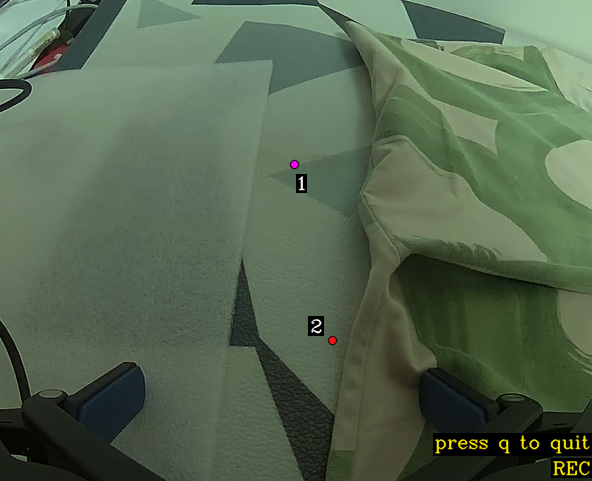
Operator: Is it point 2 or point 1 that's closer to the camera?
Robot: point 2
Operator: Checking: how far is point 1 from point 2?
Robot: around 9.3 centimetres
